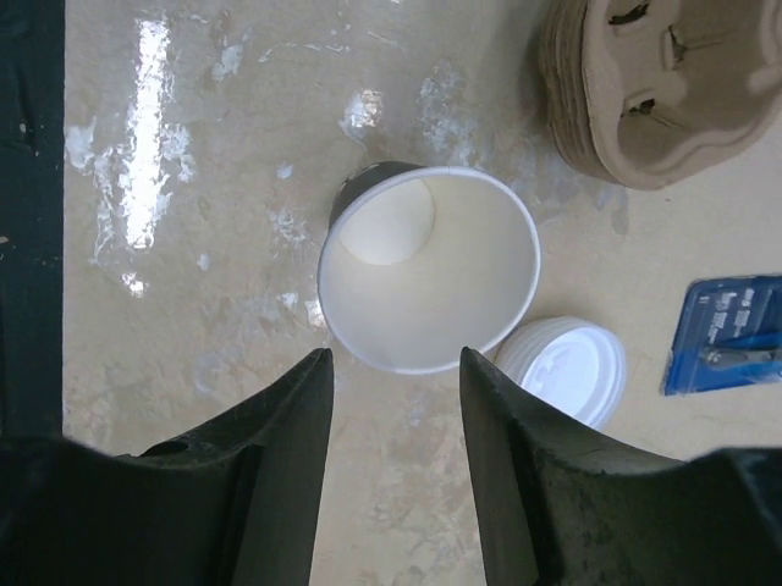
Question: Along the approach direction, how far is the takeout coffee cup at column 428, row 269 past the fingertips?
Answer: Around 10.9 centimeters

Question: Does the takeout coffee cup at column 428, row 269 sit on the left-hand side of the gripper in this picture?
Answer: No

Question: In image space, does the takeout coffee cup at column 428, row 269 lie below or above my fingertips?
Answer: Above

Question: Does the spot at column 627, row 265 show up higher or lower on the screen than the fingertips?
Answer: Higher

